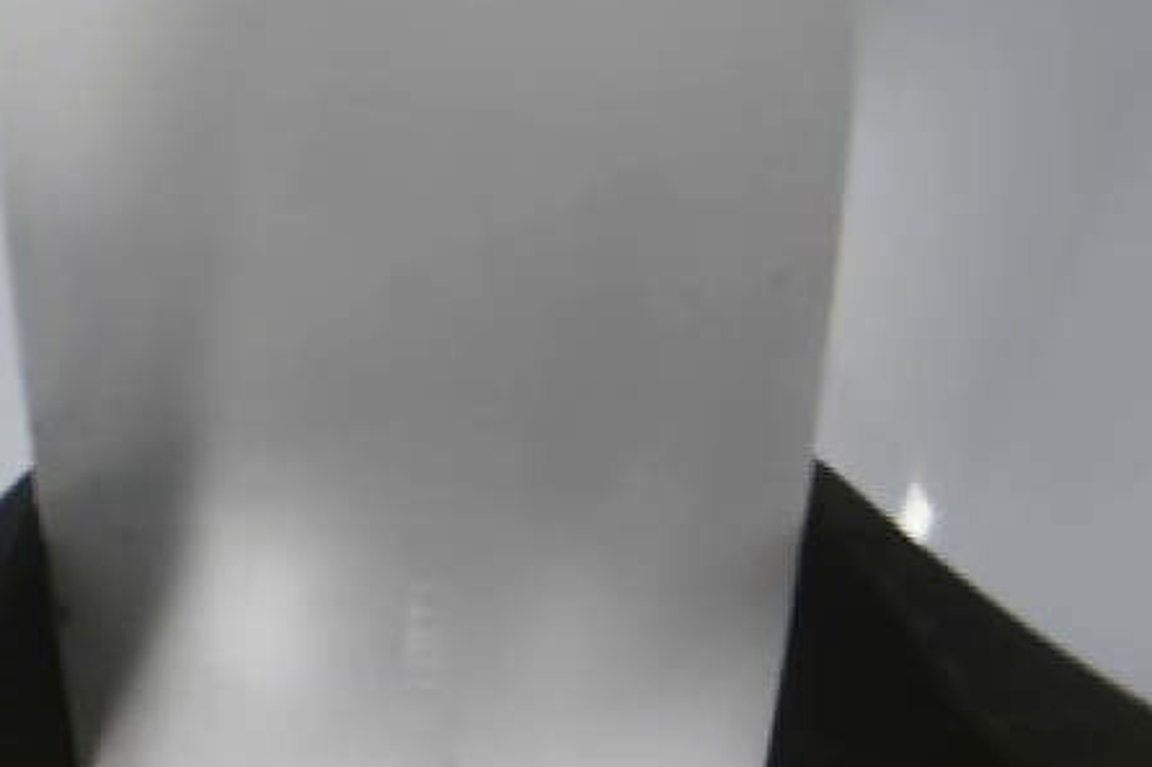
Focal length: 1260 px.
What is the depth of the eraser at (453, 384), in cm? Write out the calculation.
Physical size ≈ 6.1 cm
Edges: (27, 384), (817, 384)
Size in pixels = 817 - 27 = 790 px
Depth = focal length × physical size / size in pixels = 1260 × 6.1 / 790 = 9.7 cm
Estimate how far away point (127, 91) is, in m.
0.089
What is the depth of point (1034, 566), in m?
0.218
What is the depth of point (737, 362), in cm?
9.7
